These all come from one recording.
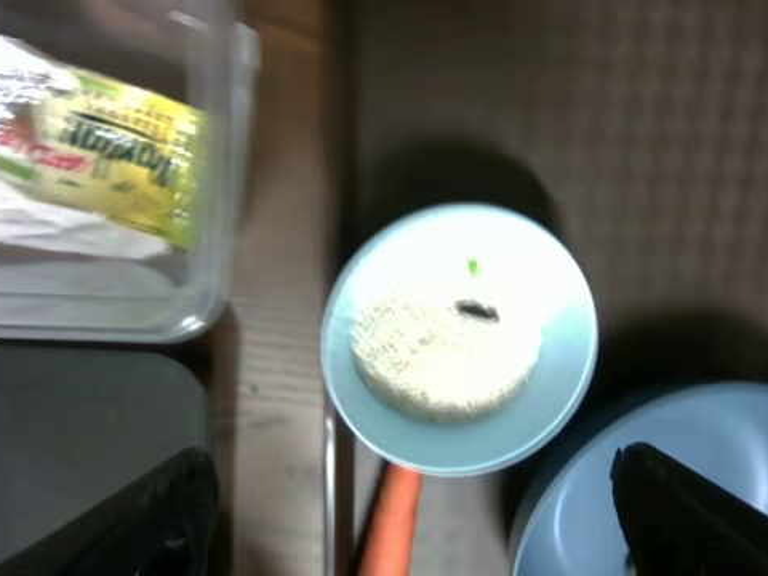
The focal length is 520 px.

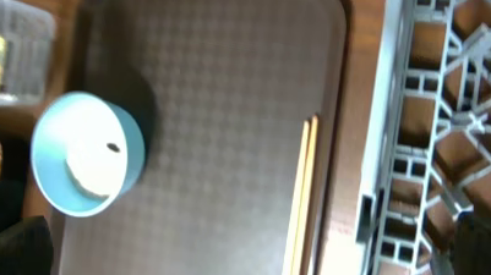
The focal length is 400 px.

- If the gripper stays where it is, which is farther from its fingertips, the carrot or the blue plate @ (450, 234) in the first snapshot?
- the carrot
